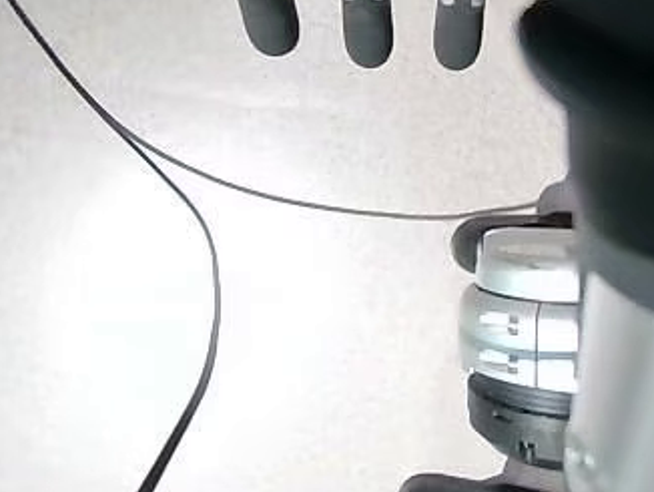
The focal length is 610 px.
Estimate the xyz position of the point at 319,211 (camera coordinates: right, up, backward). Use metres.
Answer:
(-0.007, 0.037, -0.632)

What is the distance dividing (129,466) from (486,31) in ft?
1.894

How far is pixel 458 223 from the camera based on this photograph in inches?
23.96

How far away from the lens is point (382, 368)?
0.627 metres

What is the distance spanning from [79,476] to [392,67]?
0.529 metres

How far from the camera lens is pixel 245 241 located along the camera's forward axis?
0.646m

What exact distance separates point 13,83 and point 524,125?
1.730 feet

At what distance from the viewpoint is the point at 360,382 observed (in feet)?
2.072

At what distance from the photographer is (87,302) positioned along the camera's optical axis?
674 millimetres

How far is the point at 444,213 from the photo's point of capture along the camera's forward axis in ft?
2.004

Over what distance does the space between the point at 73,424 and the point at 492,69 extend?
0.563 m

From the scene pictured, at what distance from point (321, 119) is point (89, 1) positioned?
0.267 meters

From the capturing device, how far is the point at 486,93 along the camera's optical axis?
1.969 ft

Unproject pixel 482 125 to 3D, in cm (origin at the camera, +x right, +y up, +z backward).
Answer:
(15.7, 12.4, -60.2)

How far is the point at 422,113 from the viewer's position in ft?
2.007

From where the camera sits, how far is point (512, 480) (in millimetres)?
617

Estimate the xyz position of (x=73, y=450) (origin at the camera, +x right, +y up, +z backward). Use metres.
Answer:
(-0.256, -0.208, -0.681)

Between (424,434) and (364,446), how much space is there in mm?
63
